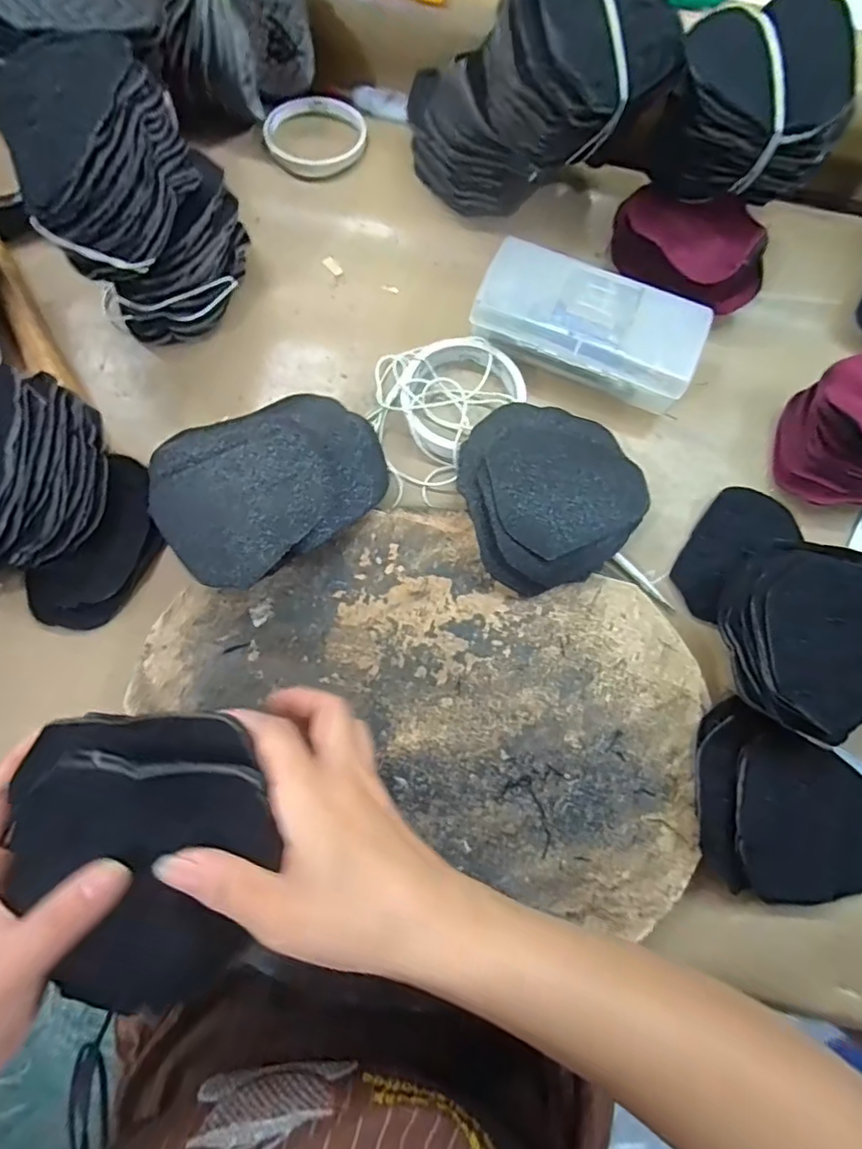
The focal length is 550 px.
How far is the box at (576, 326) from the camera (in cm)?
41.1
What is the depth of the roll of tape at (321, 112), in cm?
47.3
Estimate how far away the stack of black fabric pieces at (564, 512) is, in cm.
36.7
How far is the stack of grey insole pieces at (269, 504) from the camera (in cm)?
35.9
